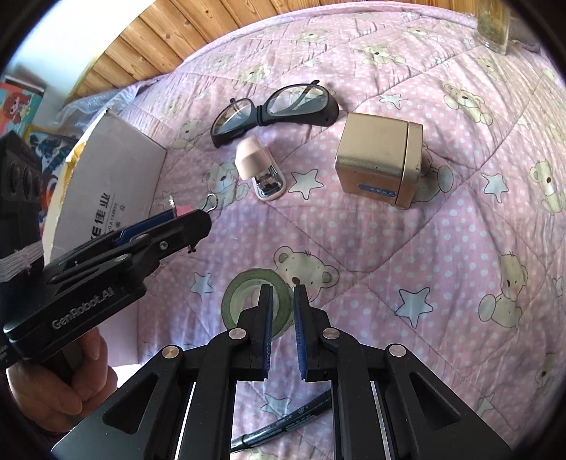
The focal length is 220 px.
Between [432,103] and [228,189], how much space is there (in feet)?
0.737

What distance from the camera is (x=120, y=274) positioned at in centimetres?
7.0

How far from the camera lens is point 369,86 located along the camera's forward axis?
0.176 meters

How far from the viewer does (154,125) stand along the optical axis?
13.02 inches

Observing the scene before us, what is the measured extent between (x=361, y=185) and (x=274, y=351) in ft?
0.448

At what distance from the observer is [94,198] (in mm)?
173

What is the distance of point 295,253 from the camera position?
0.164 metres

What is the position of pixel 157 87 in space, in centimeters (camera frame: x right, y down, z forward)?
(-32.0, -38.4, 40.7)

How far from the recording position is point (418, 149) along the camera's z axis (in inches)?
4.04

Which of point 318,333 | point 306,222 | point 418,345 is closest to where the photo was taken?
point 318,333

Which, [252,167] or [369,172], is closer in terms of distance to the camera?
[369,172]

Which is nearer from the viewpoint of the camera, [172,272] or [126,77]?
[172,272]

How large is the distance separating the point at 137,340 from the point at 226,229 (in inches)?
7.66

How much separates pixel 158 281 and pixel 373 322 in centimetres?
21.9

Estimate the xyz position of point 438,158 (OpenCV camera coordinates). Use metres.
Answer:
(0.126, -0.060, 0.133)

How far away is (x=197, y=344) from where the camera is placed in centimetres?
17.7

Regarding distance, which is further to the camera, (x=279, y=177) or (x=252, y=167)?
(x=279, y=177)

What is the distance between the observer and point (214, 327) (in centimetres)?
17.5

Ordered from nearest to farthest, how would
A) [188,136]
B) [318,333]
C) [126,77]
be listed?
[318,333]
[188,136]
[126,77]

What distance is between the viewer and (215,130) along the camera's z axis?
225 millimetres

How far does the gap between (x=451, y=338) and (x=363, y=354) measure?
0.332 feet

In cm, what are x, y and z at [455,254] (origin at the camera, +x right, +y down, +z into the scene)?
(12.3, 1.4, 11.7)

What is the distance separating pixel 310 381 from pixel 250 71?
361 millimetres
